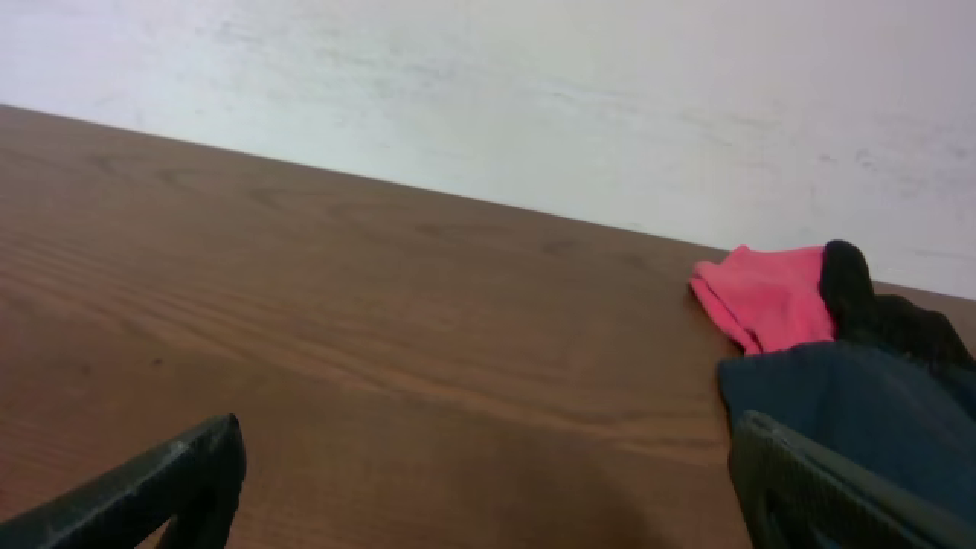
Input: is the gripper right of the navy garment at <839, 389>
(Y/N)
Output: N
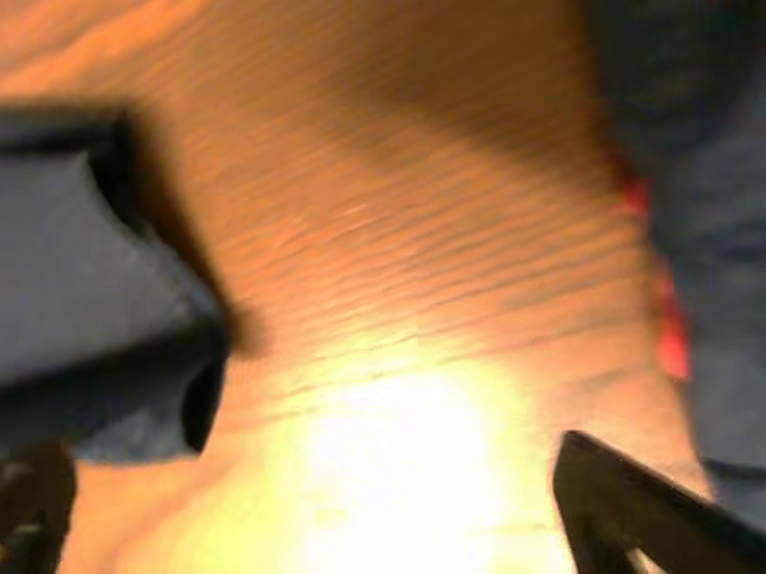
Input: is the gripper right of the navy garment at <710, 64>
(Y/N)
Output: N
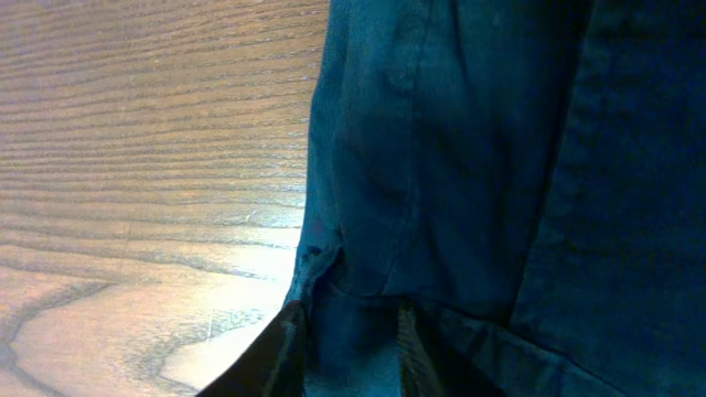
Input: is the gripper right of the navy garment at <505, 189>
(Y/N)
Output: N
